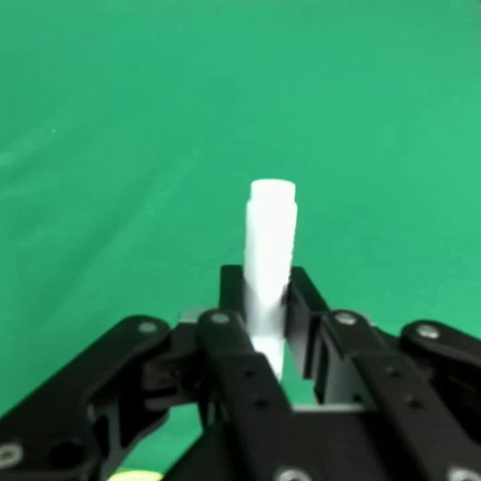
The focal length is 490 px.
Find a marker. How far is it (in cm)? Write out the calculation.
Position in the image: (270, 253)
Edge pixels: (243, 276), (288, 281)
Apparent size = sqrt((288 - 243)^2 + (281 - 276)^2) = 45 px
True size ≈ 1.4 cm
Distance = focal length * true size / apparent size = 490 * 1.4 / 45 = 15.2 cm
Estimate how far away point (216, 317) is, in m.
0.129
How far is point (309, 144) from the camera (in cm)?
45.6
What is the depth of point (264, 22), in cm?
49.1
